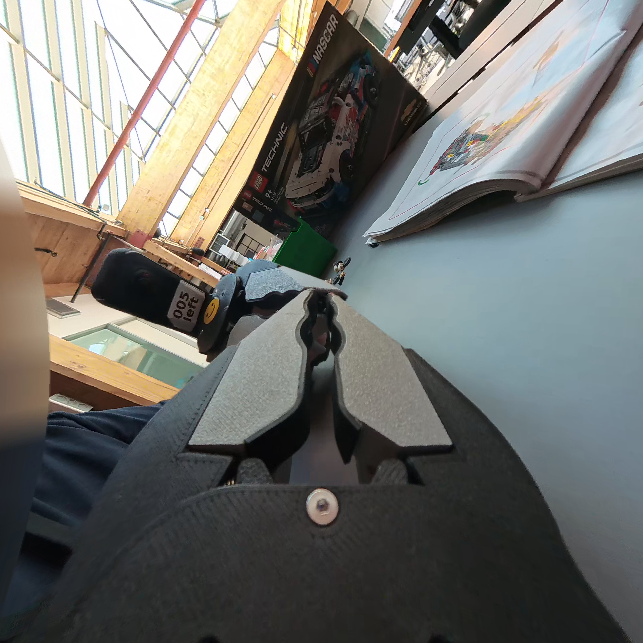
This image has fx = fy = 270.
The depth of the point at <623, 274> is 4 in.
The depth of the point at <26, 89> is 144 in.
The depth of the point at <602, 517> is 3 in.
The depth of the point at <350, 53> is 21 in.
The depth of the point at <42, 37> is 148 in.
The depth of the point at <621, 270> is 4 in.
